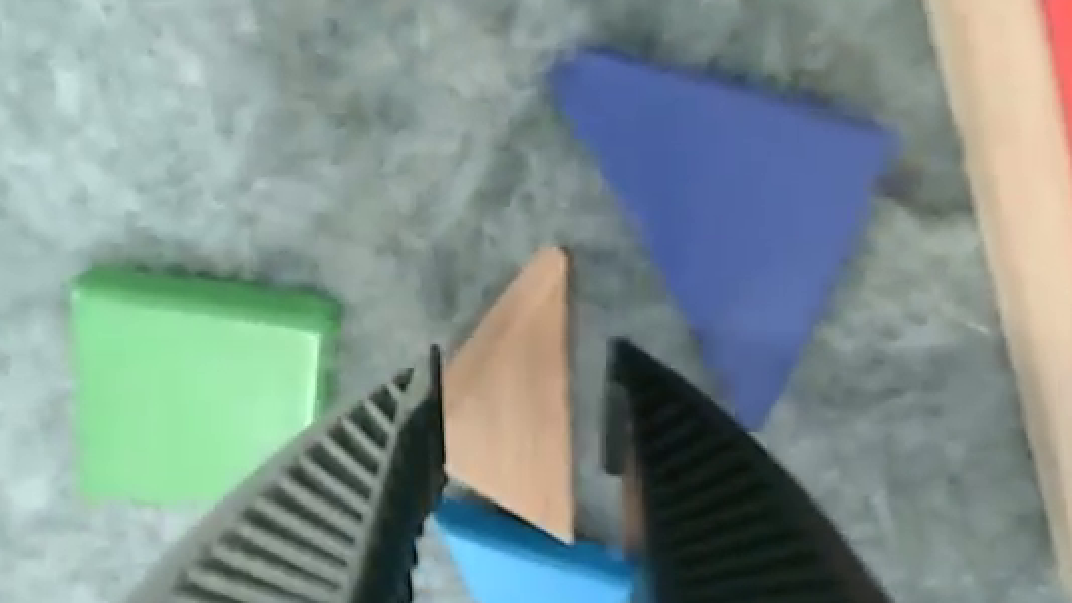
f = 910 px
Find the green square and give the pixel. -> (x=193, y=380)
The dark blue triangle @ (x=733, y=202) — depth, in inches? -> 4.2 inches
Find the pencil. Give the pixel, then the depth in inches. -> no pencil in this image
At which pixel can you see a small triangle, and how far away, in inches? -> (x=516, y=423), 4.9 inches
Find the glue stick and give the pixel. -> not found
